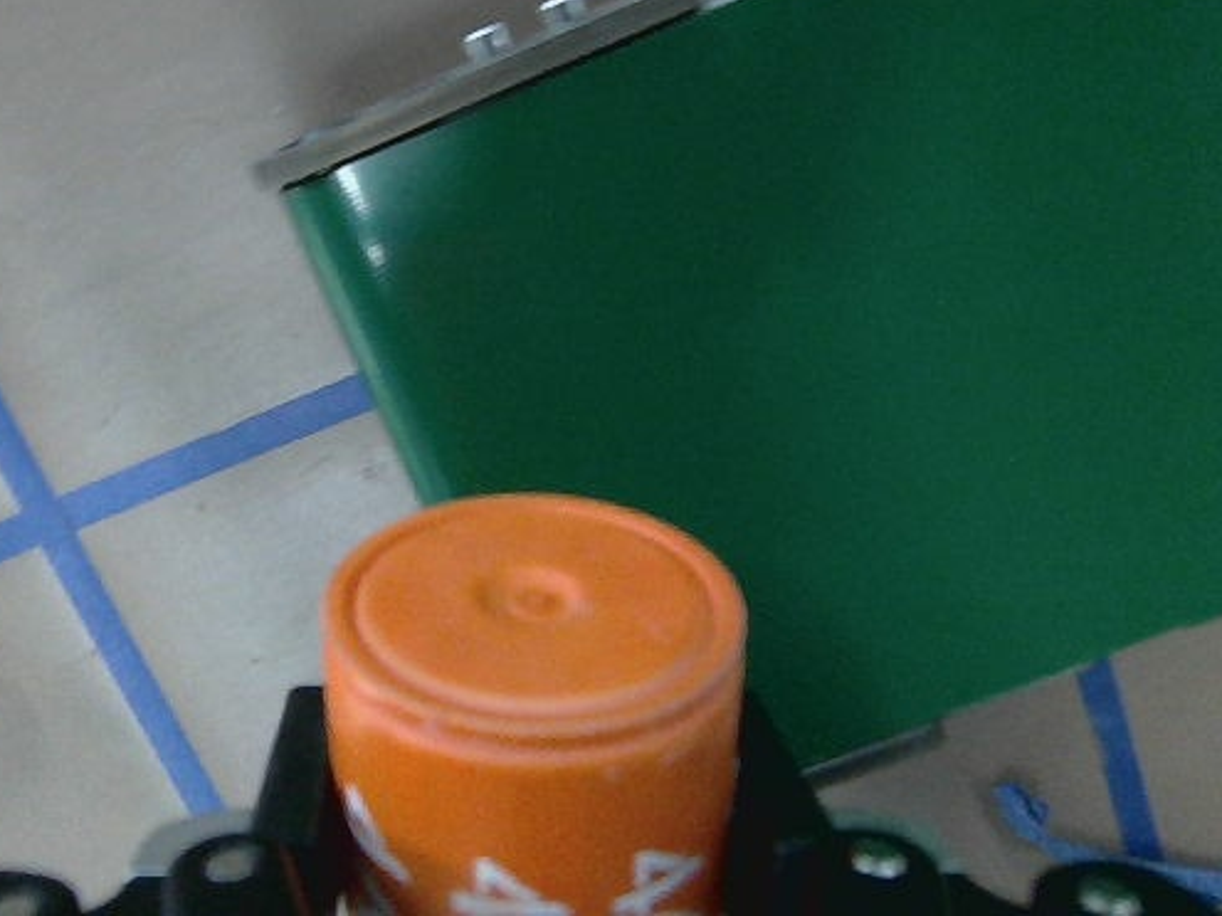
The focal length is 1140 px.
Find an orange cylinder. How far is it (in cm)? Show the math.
Pixel: (539, 650)
Opposite edges: (327, 704), (739, 704)
Apparent size = 739 - 327 = 412 px
Actual size ~ 4.4 cm
Distance from the camera = focal length * actual size / apparent size = 1140 * 4.4 / 412 = 12.2 cm
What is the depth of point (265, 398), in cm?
28.3
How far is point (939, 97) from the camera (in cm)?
19.5
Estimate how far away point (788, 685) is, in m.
0.23
